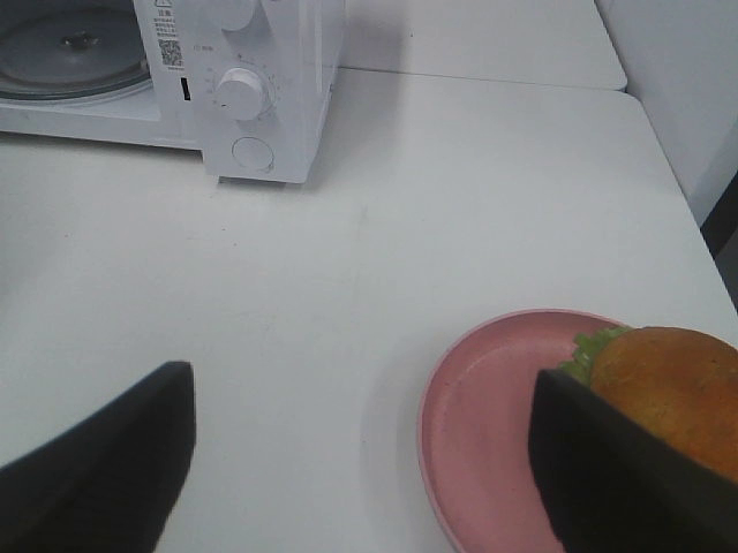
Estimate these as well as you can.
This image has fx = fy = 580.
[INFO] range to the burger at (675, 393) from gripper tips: 9 inches
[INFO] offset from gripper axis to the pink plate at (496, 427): 3 inches right; 7 inches down
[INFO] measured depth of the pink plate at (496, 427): 15 inches
